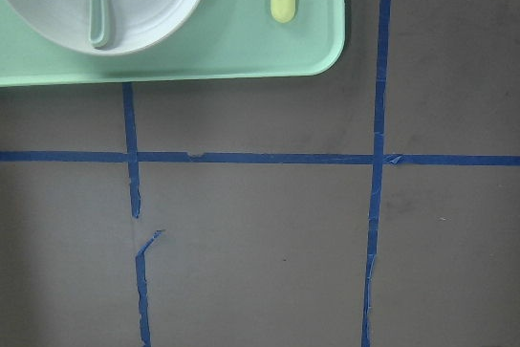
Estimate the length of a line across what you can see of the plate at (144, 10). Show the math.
Actual size: about 14.8 cm
Opposite edges: (16, 13), (191, 13)
Apparent size = 191 - 16 = 175 px
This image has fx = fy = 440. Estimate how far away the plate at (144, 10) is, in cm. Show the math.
Distance from the camera = focal length * actual size / apparent size = 440 * 14.8 / 175 = 37.2 cm
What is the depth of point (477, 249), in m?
0.468
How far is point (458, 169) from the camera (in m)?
0.446
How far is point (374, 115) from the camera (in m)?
0.431
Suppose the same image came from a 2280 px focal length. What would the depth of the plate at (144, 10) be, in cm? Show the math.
Distance from the camera = focal length * actual size / apparent size = 2280 * 14.8 / 175 = 192.8 cm
